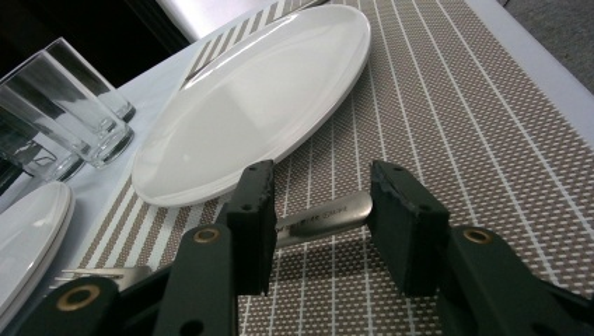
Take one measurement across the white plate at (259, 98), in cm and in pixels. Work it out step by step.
Actual span ≈ 18.6 cm
Edges: (136, 188), (369, 24)
Span in the image = √((369 − 136)² + (188 − 24)²) = 285 px
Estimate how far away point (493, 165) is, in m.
0.11
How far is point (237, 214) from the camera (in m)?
0.07
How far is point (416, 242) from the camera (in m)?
0.07
